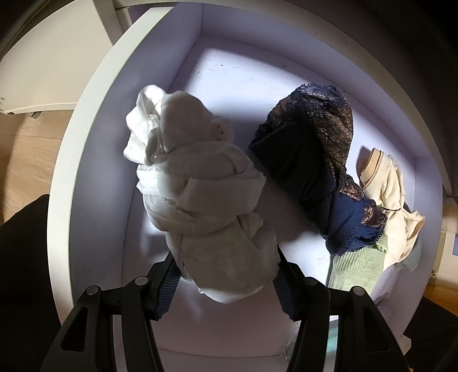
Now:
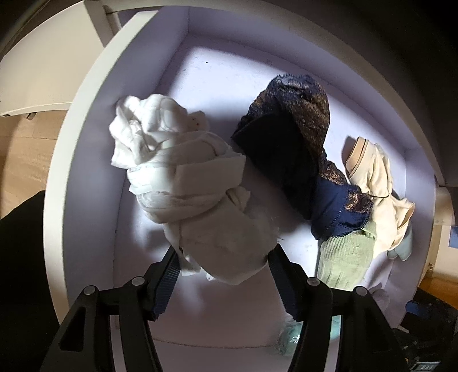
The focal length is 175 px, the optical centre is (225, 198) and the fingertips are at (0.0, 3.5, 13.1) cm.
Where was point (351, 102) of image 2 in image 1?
[365, 110]
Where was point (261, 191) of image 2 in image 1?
[277, 204]
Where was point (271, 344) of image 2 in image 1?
[279, 354]
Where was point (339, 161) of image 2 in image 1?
[354, 173]
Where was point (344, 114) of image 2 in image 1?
[358, 123]
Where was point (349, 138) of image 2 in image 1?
[364, 148]
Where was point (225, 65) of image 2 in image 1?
[240, 69]
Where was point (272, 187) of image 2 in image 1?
[289, 200]
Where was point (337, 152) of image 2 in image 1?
[352, 162]
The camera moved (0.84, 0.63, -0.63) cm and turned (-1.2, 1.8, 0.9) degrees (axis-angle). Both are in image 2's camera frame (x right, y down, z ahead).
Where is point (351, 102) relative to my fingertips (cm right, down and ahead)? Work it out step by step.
In image 1: (365, 110)
Lens distortion: too large to triangulate
Depth ≈ 16.9 cm
Right of the camera ≈ 17.5 cm
Down from the camera ≈ -13.4 cm
Offset = (right, down, depth) − fingertips = (17.5, -13.4, 16.9) − (0.0, 3.5, 13.1) = (17.5, -16.9, 3.8) cm
Between the fingers? no
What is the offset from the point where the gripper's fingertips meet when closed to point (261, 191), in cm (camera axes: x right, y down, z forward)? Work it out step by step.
In image 1: (277, 204)
Lens distortion: too large to triangulate
Depth ≈ 15.3 cm
Right of the camera = (x − centre x) × depth ÷ focal length = (261 − 225) × 15.3 ÷ 175 = 3.1 cm
Down from the camera = (y − centre y) × depth ÷ focal length = (191 − 198) × 15.3 ÷ 175 = -0.6 cm
Offset = (right, down, depth) − fingertips = (3.1, -0.6, 15.3) − (0.0, 3.5, 13.1) = (3.1, -4.1, 2.2) cm
Between the fingers? no
